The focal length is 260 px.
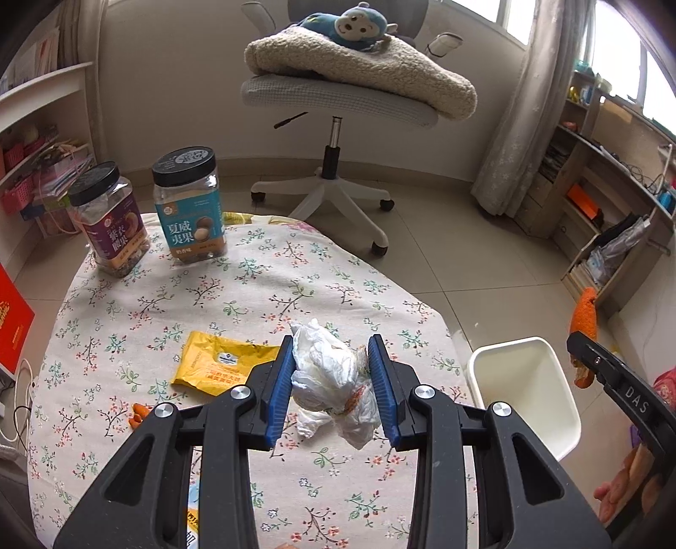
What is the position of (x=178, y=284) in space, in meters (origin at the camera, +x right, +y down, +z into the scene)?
(-0.222, 0.007, 0.331)

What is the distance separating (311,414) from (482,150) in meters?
1.573

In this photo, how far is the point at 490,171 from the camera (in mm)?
1090

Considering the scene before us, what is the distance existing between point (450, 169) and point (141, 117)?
1.609 meters

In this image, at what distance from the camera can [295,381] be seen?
99 millimetres

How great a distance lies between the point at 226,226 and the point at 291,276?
0.569 ft

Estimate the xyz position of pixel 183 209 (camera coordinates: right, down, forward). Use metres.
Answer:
(-0.197, -0.093, 0.295)

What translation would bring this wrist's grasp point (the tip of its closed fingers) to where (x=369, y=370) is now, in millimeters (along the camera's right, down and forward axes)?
(16, 5, -21)

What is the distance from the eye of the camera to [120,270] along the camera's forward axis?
1.022ft

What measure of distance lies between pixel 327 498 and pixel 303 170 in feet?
4.077

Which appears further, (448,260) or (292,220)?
(448,260)

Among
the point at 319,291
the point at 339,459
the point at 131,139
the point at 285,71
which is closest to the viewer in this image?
the point at 339,459

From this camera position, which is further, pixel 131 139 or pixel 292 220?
pixel 131 139

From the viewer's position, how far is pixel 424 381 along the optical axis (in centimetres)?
28.7

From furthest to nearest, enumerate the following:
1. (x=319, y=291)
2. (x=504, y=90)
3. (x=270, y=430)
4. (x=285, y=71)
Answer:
(x=504, y=90) > (x=285, y=71) > (x=319, y=291) > (x=270, y=430)

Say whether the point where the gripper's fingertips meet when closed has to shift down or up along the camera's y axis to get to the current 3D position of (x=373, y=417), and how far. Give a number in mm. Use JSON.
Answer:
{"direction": "down", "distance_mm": 25}

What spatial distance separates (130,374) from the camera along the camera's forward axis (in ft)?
0.749

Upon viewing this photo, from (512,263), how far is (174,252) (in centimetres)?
122.6

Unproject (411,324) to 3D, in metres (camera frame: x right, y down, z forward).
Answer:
(0.109, 0.062, 0.346)

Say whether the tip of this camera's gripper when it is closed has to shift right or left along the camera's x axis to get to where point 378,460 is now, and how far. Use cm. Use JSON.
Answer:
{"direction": "right", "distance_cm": 4.7}

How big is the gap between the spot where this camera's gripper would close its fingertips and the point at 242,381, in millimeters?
170

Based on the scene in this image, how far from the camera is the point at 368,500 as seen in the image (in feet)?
0.609

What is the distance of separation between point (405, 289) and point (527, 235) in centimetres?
106.6

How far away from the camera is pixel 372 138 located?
111.1cm

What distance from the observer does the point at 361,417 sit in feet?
0.320

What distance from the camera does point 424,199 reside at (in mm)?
1206

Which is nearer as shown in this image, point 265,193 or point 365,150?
point 265,193
